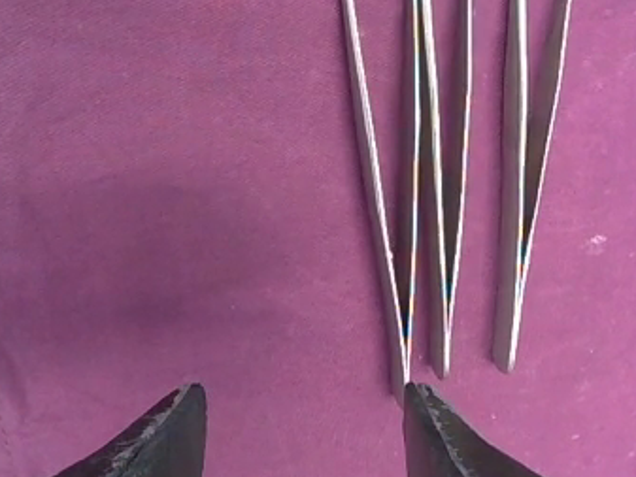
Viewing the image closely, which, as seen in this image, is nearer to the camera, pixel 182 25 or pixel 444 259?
pixel 182 25

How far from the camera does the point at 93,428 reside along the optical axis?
187mm

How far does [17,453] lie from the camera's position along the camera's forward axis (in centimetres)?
18.3

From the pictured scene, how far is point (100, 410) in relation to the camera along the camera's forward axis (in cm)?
18.6

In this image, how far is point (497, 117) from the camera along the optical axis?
19.0cm

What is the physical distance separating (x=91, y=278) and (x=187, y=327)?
26mm

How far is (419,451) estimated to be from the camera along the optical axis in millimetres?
116

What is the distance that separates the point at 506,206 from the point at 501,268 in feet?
0.061

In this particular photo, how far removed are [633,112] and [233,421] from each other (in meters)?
0.138

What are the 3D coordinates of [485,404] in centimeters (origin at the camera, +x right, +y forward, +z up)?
(5.1, 21.9, -5.0)

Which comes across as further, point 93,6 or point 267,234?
point 267,234

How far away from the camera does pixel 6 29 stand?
15.3 centimetres

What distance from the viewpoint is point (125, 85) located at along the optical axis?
163 millimetres

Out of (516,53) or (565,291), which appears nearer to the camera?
(516,53)

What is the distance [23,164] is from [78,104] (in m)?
0.018

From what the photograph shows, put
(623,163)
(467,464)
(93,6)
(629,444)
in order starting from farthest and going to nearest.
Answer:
1. (629,444)
2. (623,163)
3. (93,6)
4. (467,464)

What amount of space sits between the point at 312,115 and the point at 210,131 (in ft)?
0.080

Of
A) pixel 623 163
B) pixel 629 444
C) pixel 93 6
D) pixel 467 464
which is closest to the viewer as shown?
pixel 467 464

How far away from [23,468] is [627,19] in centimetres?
19.3

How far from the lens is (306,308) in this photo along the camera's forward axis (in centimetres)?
19.2

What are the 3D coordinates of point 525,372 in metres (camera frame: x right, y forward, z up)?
(0.063, 0.220, -0.041)

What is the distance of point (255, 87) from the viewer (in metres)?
0.170

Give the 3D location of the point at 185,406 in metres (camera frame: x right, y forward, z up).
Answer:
(-0.023, 0.129, -0.030)
